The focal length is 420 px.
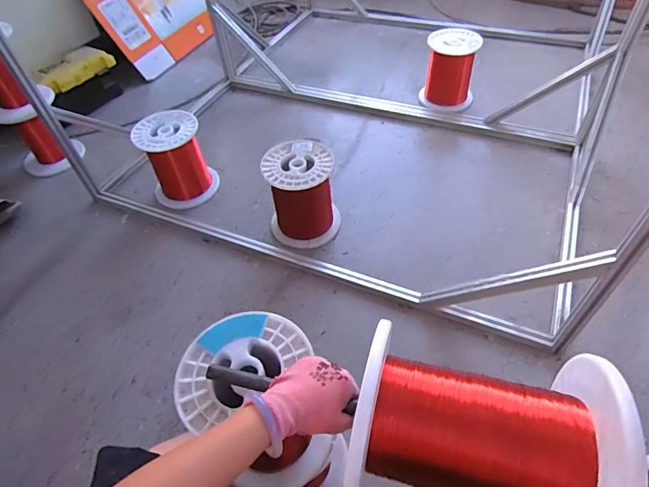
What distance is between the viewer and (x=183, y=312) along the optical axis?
1099mm

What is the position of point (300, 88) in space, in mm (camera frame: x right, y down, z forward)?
(-97, -635, 1704)

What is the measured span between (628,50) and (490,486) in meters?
1.26

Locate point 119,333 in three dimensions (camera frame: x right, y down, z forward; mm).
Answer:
(-525, 232, 1074)

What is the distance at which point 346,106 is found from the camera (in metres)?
1.67

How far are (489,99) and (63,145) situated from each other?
149.3 cm

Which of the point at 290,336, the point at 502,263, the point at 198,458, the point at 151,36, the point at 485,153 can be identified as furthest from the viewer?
the point at 151,36

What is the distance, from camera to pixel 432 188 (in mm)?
1377

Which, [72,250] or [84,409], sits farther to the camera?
[72,250]

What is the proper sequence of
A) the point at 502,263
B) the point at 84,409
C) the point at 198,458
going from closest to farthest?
1. the point at 198,458
2. the point at 84,409
3. the point at 502,263

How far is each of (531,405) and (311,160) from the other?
2.784 ft

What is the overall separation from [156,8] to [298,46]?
2.183ft

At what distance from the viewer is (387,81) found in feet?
5.79

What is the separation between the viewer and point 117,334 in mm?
1073

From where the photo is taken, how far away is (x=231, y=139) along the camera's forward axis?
5.112ft

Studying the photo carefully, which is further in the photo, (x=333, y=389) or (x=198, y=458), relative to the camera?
(x=333, y=389)

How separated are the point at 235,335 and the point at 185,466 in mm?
217

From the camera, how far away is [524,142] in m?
1.45

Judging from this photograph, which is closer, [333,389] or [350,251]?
[333,389]

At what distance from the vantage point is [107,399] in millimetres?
968

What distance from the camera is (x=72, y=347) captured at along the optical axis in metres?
1.05

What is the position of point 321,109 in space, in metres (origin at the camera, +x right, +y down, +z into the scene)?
(-0.012, -0.541, 1.673)

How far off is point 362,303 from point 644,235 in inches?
23.47
